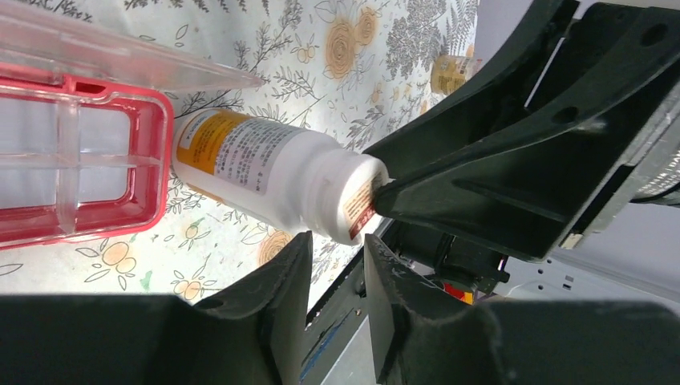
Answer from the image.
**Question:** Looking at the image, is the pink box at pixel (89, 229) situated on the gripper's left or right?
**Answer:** Left

